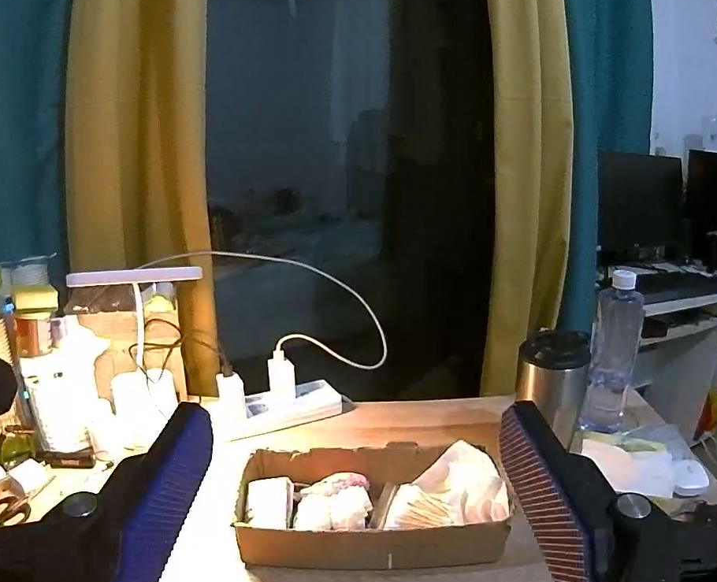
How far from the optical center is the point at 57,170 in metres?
0.710

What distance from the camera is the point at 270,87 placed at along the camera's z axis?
3.406 feet

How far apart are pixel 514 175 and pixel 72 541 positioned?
3.542 feet

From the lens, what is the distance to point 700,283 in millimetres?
1293

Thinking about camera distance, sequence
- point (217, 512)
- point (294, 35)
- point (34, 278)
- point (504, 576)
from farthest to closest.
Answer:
point (294, 35)
point (34, 278)
point (217, 512)
point (504, 576)

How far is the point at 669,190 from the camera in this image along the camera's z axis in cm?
145.6

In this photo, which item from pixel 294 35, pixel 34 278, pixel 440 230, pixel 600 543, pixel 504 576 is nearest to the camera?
pixel 600 543

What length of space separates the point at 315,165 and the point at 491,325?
22.38 inches

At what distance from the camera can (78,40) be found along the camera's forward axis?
604 mm

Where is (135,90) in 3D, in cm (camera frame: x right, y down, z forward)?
(-37.2, -33.2, 69.7)

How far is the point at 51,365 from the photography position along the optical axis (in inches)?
21.39

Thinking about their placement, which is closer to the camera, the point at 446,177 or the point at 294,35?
the point at 294,35

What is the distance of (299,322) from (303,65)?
613 mm

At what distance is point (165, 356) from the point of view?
0.678 m

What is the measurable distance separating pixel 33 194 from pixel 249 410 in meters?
0.534

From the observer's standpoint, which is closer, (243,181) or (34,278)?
(34,278)

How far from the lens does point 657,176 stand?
143.3 cm

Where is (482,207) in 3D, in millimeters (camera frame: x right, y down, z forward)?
(326, -218, 1235)

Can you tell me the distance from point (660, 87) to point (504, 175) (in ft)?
4.149

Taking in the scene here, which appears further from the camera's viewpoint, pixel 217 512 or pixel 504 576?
pixel 217 512

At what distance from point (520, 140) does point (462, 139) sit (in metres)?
0.273

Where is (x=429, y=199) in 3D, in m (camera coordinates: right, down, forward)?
(0.186, -0.237, 1.239)

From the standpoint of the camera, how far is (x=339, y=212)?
1.185m
